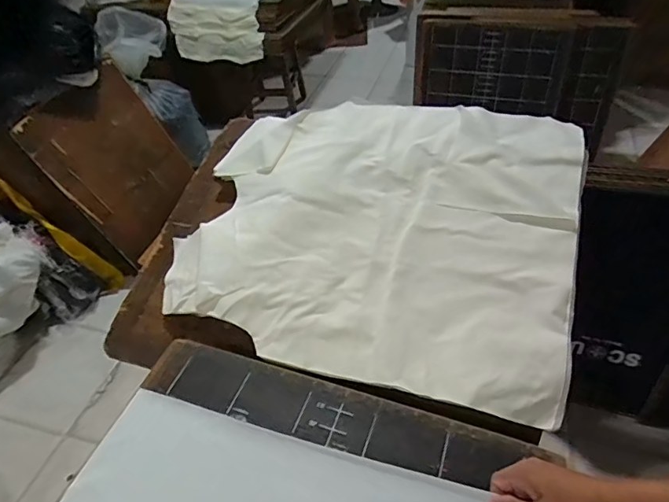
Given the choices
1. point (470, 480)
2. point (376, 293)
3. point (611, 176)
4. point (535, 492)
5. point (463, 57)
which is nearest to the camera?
point (535, 492)

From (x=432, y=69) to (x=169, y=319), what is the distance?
5.499 ft

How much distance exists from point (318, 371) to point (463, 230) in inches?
14.00

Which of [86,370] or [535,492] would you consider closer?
[535,492]

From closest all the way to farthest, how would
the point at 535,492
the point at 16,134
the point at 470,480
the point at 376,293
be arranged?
1. the point at 535,492
2. the point at 470,480
3. the point at 376,293
4. the point at 16,134

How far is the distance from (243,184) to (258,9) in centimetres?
171.2

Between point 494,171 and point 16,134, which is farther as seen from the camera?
point 16,134

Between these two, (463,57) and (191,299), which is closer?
(191,299)

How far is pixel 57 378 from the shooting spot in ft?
5.926

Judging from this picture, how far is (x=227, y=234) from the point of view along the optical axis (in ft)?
3.018

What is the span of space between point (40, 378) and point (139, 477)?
1510 millimetres

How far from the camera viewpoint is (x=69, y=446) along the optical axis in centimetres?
163.1

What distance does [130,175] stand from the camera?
2104 mm

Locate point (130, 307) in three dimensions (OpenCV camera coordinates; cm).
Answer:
(-39.6, 11.0, 94.4)

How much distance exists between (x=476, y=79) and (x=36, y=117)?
1.736 m

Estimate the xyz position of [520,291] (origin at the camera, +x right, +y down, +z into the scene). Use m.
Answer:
(0.308, 0.067, 0.767)

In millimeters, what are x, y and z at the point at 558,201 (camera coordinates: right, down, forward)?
(397, -88, 816)

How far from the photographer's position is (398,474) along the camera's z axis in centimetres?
56.3

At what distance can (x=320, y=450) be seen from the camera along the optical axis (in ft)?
1.978

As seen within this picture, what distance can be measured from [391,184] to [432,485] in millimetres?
541

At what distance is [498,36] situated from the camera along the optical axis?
186.6 centimetres

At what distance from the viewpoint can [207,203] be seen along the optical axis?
102.4 centimetres

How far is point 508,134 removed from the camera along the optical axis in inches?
35.15
